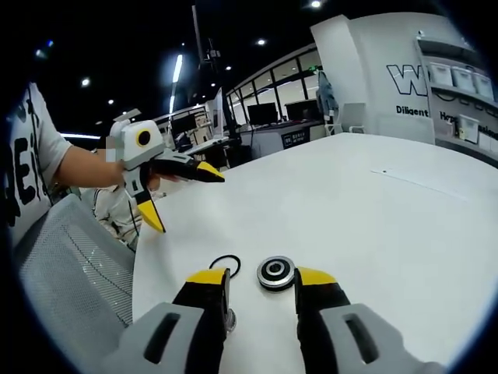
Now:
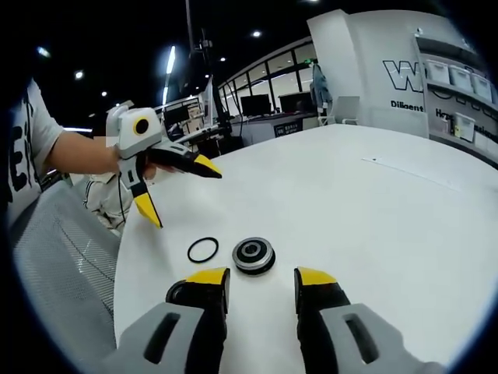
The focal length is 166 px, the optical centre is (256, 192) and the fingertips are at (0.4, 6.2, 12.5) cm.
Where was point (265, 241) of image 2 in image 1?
[287, 259]
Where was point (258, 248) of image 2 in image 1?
[282, 268]
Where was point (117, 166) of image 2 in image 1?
[122, 177]
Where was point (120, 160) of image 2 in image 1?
[125, 171]
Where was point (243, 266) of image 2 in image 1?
[266, 284]
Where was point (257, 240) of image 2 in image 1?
[279, 259]
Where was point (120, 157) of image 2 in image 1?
[124, 169]
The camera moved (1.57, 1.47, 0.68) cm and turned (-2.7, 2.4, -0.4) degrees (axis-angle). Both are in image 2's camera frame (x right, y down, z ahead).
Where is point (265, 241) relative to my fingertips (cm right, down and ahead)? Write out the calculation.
Same point in image 1: (287, 259)
Lens distortion: too large to triangulate
Depth ≈ 17.0 cm
Right of the camera ≈ 1.0 cm
Down from the camera ≈ 5.2 cm
From the fingertips = (right, down, depth) - fingertips = (1.0, 5.2, 17.0) - (0.4, 6.2, 12.5) = (0.6, -1.0, 4.5) cm
Is that point where the fingertips would close? no
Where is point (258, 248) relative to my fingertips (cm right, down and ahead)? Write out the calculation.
Same point in image 1: (282, 268)
Lens distortion: too large to triangulate
Depth ≈ 16.0 cm
Right of the camera ≈ 0.2 cm
Down from the camera ≈ 5.7 cm
From the fingertips = (right, down, depth) - fingertips = (0.2, 5.7, 16.0) - (0.4, 6.2, 12.5) = (-0.2, -0.5, 3.5) cm
Is that point where the fingertips would close? no
